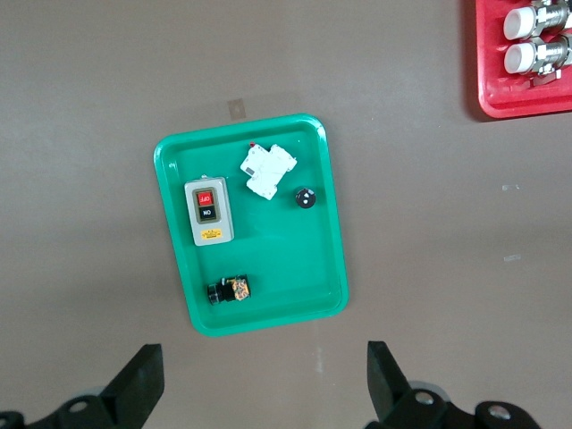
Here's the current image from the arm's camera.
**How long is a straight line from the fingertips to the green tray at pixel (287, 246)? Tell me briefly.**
Roughly 16.5 inches.

